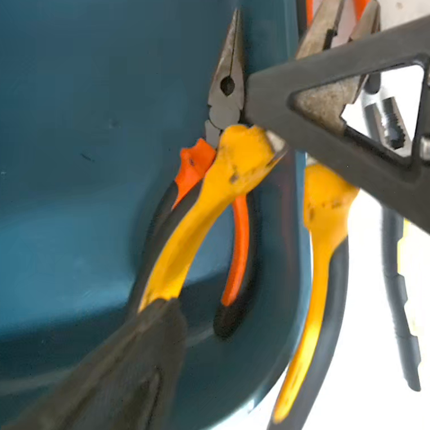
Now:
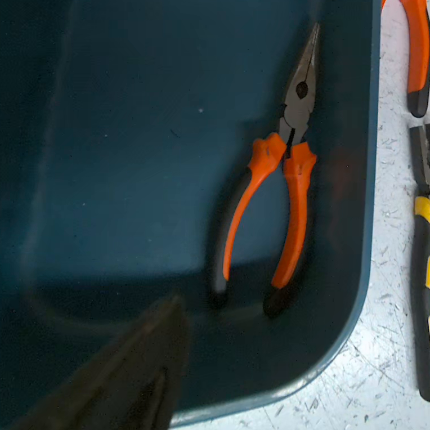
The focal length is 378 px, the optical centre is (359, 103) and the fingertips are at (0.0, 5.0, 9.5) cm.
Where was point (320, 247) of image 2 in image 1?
[267, 252]
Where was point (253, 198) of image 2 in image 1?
[185, 214]
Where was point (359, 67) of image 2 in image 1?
[282, 50]
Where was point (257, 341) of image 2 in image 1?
[205, 368]
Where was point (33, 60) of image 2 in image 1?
out of view
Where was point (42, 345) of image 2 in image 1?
out of view
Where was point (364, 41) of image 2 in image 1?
[281, 22]
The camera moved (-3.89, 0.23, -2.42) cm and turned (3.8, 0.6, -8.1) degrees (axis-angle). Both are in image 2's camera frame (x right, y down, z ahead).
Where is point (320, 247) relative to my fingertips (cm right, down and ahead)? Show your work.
Match in image 1: (267, 252)
Lens distortion: small
Corrected for the turn = (267, 252) rotated by (-3.8, -0.6, 8.1) degrees = (238, 267)
Disparity in x = 238 - 320 = -82 px
Pixels from centre = 238 - 359 = -121 px
Depth = (focal length * move right - pixels from centre * move ahead) / disparity = (378 * (-3.89) - (-121) * (-2.42)) / (-82) = (-1470.42 - 292.82) / (-82) = -1763.24 / (-82) = 21.5 cm
Right of the camera ~ -2.2 cm
Down from the camera ~ 7.7 cm
From the fingertips = (right, down, depth) - fingertips = (-2.2, 7.7, 21.5) - (0.0, 5.0, 9.5) = (-2.2, 2.7, 12.0) cm
Between the fingers? no
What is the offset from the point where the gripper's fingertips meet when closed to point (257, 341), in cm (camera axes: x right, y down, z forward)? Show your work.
Match in image 1: (205, 368)
Lens distortion: small
Corrected for the turn = (205, 368) rotated by (-3.8, -0.6, 8.1) degrees = (153, 382)
Disparity in x = 153 - 257 = -104 px
Pixels from centre = 153 - 359 = -206 px
Depth = (focal length * move right - pixels from centre * move ahead) / disparity = (378 * (-3.89) - (-206) * (-2.42)) / (-104) = (-1470.42 - 498.52) / (-104) = -1968.94 / (-104) = 18.9 cm
Right of the camera ~ -5.1 cm
Down from the camera ~ 11.2 cm
From the fingertips = (right, down, depth) - fingertips = (-5.1, 11.2, 18.9) - (0.0, 5.0, 9.5) = (-5.1, 6.2, 9.4) cm
Between the fingers? no
